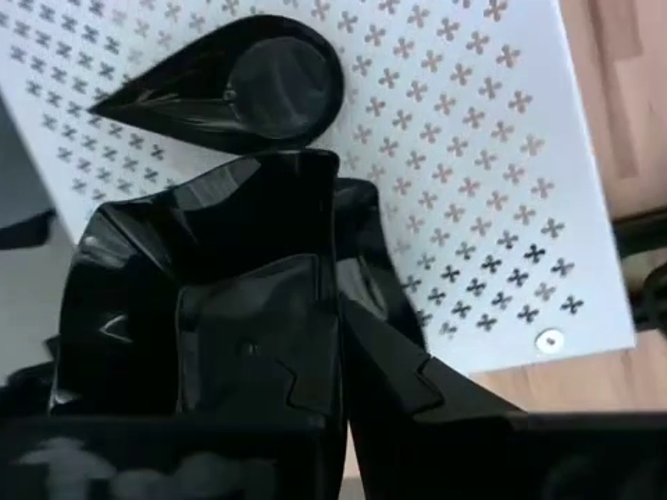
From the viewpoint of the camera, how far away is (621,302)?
0.176 meters

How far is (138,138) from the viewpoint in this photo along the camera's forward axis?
0.196 m

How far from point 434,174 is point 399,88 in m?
0.035

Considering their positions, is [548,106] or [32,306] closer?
[548,106]

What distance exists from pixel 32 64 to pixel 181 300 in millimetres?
141

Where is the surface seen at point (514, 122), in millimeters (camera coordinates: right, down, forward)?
(64, -45, 164)

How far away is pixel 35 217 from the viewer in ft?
2.607

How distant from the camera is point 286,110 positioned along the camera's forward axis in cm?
16.8

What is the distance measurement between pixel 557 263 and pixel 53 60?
229 millimetres

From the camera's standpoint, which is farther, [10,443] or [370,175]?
[370,175]

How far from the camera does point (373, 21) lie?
163 millimetres

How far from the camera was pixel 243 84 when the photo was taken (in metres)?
0.167

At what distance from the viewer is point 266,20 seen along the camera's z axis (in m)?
0.163

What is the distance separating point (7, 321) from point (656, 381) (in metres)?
1.821

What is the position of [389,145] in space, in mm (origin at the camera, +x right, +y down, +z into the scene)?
(21, -41, 176)

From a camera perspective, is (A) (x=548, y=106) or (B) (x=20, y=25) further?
(B) (x=20, y=25)

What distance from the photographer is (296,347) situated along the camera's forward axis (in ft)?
0.256

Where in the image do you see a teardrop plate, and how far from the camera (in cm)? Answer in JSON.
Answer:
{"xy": [236, 84], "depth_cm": 16.7}
